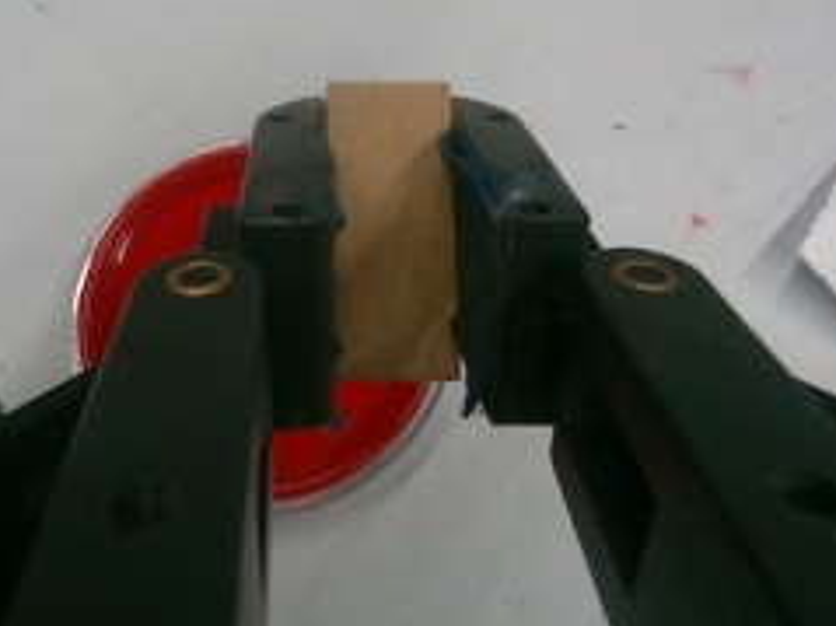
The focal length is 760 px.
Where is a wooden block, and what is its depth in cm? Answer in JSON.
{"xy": [386, 117], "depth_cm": 10.5}
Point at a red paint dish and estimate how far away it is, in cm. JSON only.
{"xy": [155, 232], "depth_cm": 16.5}
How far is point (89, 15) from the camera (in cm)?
19.9
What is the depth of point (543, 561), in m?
0.157
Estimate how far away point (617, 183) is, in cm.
18.5
